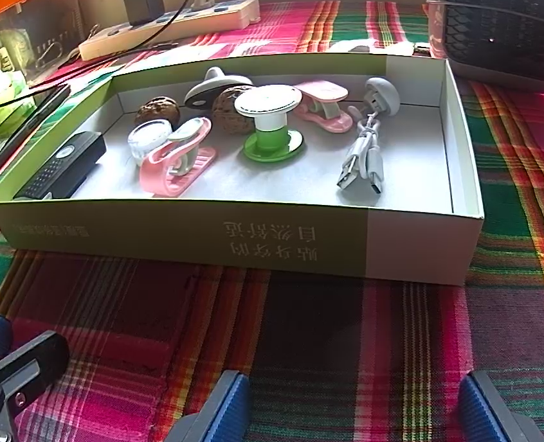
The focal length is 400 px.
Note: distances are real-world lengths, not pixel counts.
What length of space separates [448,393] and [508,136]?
171mm

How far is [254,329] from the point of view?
0.14 meters

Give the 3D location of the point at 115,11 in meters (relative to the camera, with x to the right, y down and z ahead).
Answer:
(-0.296, -0.380, 0.603)

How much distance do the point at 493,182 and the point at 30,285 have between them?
0.799ft

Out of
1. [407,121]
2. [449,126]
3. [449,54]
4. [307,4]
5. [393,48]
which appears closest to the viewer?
[449,126]

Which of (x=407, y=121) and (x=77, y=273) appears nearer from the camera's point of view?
(x=77, y=273)

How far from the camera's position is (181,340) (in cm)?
14.1

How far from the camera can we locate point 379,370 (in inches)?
4.68

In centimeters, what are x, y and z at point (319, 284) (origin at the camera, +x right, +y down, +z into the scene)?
(1.8, 2.4, 14.9)

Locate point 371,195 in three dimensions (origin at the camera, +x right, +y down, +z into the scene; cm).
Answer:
(4.5, -1.2, 17.8)

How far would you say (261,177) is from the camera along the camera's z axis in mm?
201

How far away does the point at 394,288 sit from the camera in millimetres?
141

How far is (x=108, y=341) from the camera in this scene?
0.15 meters

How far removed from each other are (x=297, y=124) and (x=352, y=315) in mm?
134

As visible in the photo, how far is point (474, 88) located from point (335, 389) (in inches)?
9.58

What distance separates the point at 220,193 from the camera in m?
0.20

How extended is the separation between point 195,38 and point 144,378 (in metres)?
0.41

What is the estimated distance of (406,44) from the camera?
33.9 cm

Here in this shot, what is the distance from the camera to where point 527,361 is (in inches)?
4.26

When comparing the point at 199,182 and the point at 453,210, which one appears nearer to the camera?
the point at 453,210

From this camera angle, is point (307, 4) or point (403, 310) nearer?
point (403, 310)

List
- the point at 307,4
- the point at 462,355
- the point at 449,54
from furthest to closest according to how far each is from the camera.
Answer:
the point at 307,4
the point at 449,54
the point at 462,355
